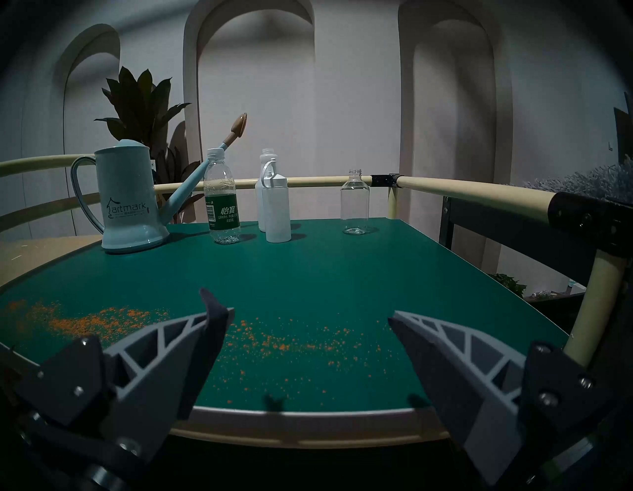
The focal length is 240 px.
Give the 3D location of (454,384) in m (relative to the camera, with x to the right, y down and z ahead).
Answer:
(0.043, 0.043, 0.066)

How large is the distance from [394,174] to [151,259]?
0.59 metres

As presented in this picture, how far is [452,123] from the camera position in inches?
61.41

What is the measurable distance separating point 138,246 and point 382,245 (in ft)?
1.55

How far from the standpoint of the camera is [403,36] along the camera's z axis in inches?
55.51

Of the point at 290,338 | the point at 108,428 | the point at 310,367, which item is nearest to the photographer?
the point at 108,428

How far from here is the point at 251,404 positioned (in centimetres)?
13.8

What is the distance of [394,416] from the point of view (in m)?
0.13

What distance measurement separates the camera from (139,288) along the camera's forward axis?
0.29 m

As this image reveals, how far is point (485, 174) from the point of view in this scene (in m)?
1.65

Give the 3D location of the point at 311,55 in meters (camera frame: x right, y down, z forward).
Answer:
(-0.009, -1.237, 1.433)

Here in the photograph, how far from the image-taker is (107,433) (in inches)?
1.60

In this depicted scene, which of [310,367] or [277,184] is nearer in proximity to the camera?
[310,367]

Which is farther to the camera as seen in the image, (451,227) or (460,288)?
(451,227)

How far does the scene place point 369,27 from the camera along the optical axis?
1.22 meters

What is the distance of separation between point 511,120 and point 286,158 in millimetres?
1565

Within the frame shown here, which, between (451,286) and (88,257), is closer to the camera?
(451,286)

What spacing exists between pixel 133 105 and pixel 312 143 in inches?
41.77

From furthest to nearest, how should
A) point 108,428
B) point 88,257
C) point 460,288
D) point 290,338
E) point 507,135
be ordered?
point 507,135
point 88,257
point 460,288
point 290,338
point 108,428

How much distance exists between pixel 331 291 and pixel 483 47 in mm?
2251

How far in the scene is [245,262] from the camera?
1.241ft

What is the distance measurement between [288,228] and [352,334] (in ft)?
1.02

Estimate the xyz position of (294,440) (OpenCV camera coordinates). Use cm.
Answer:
(-1.2, 12.0, 13.3)
